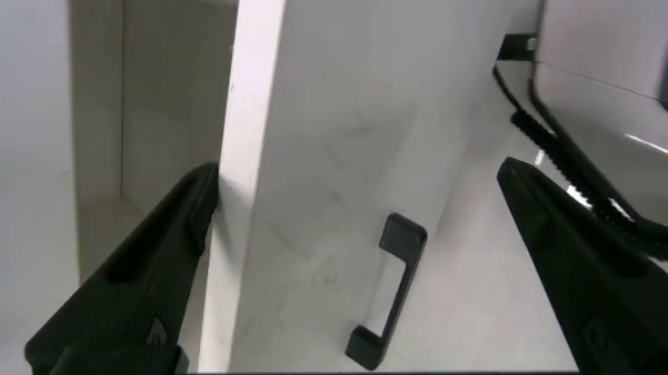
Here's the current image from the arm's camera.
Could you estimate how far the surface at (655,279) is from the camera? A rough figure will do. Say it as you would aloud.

Three inches.

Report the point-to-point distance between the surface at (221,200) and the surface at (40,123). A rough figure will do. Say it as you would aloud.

Four inches.

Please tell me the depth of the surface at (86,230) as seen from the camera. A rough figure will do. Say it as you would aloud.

Seven inches.

